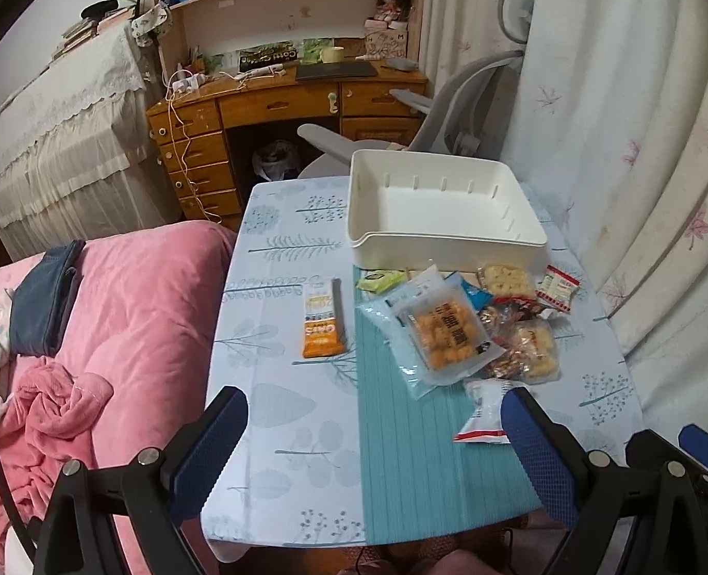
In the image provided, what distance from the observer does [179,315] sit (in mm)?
631

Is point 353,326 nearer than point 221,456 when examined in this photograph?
No

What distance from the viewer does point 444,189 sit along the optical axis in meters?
0.633

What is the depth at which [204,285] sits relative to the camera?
2.326ft

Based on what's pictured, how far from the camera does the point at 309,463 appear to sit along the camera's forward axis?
1.081ft

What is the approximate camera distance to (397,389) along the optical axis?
38.7 cm

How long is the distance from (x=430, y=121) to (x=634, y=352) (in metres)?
0.598

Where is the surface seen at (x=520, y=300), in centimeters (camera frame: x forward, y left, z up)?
(43.6, -25.1, -1.8)

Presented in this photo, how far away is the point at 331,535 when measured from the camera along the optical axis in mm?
275

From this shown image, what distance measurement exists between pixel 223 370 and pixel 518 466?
41.1 cm

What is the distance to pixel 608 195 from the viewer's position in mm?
408

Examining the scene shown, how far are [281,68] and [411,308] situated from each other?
1.255 m

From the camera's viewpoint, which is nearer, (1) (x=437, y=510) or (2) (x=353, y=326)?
(1) (x=437, y=510)

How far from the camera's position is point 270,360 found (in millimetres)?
414

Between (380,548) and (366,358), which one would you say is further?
(380,548)

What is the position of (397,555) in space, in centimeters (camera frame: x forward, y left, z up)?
(69.4, -11.7, -79.4)

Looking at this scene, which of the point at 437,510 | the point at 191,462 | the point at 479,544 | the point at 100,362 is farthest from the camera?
the point at 479,544

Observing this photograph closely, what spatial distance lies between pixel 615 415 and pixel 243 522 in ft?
1.780

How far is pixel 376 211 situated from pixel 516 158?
393mm

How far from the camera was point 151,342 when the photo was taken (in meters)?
0.575

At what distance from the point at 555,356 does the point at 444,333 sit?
210 millimetres

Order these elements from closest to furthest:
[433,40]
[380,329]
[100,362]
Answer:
[380,329]
[100,362]
[433,40]

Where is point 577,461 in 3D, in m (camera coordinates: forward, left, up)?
(0.060, -0.060, -0.046)
